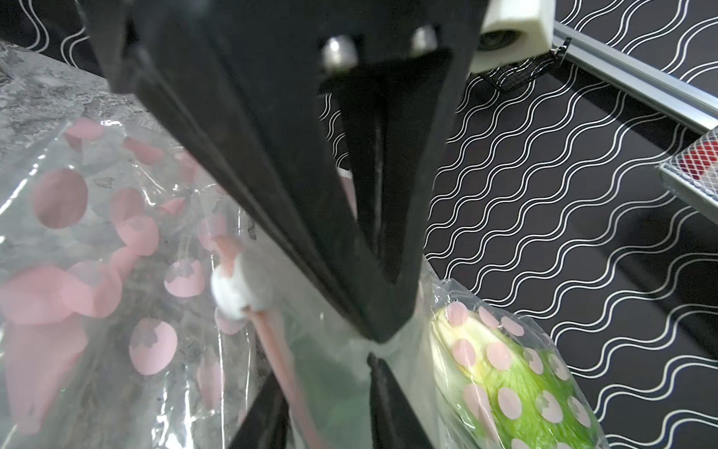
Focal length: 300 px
How much farther the spot at (641, 389) is than the spot at (83, 82) from the camera: 5.6 in.
Along the camera's viewing axis, the spot at (494, 140) is 22.8 in out.
Between the spot at (83, 82) and the spot at (132, 392), the distance is 12.8 in.
The spot at (641, 389) lies at a distance from the spot at (646, 347) of about 2.1 in.
